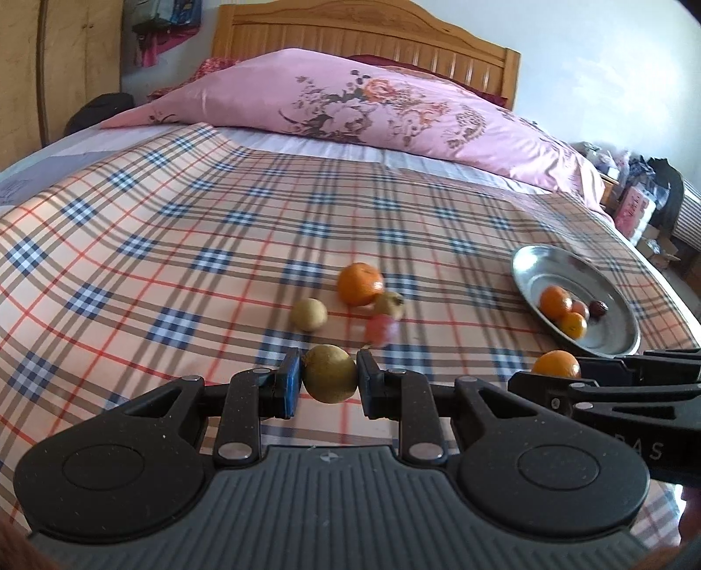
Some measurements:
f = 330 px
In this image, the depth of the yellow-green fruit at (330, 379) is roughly 130 mm.
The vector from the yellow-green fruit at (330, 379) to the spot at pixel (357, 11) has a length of 2126 mm.
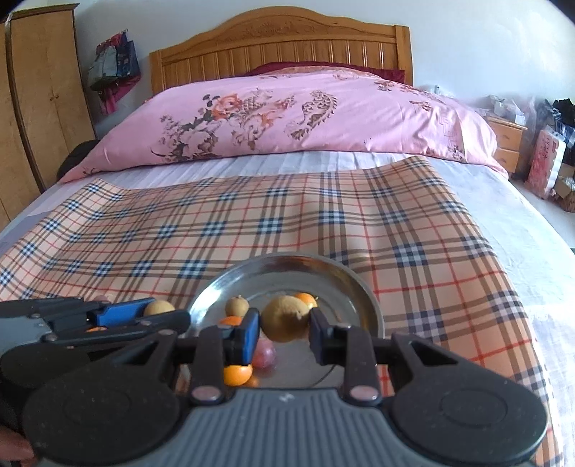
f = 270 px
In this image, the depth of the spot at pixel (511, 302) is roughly 214 mm.
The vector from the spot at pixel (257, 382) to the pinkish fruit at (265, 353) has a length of 33 mm.
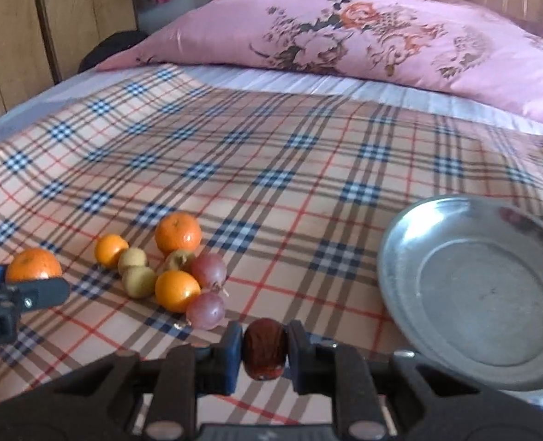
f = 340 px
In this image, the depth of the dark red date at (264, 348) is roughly 121 mm.
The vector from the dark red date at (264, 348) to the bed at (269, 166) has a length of 319 mm.
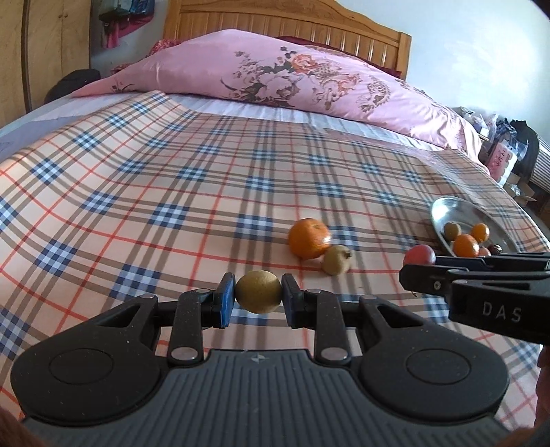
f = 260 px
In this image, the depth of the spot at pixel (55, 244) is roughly 205 mm.
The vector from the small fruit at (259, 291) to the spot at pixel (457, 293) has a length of 102 mm.
